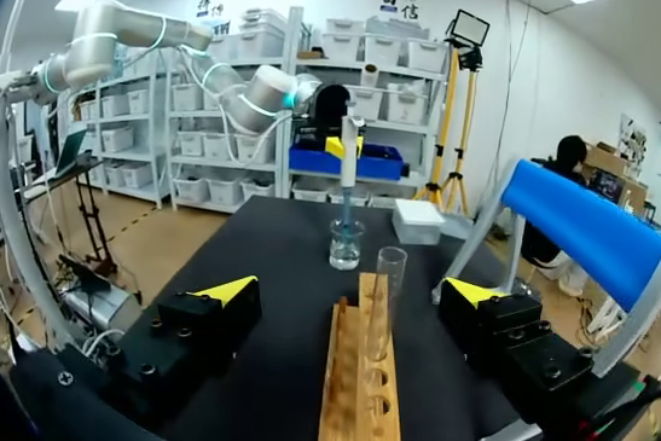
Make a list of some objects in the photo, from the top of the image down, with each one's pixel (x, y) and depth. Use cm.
- white storage bin: [334, 24], 164.6 cm
- white storage bin: [265, 40], 163.5 cm
- white storage bin: [337, 47], 169.7 cm
- white storage bin: [381, 50], 165.2 cm
- white storage bin: [424, 56], 161.3 cm
- white storage bin: [185, 97], 175.7 cm
- white storage bin: [366, 100], 167.7 cm
- white storage bin: [405, 105], 173.2 cm
- white storage bin: [190, 144], 196.0 cm
- white storage bin: [247, 145], 187.0 cm
- white storage bin: [139, 175], 214.0 cm
- white storage bin: [305, 189], 212.7 cm
- white storage bin: [197, 190], 198.3 cm
- white storage bin: [415, 222], 57.0 cm
- glass beaker: [345, 247], 45.6 cm
- glass beaker: [392, 261], 17.4 cm

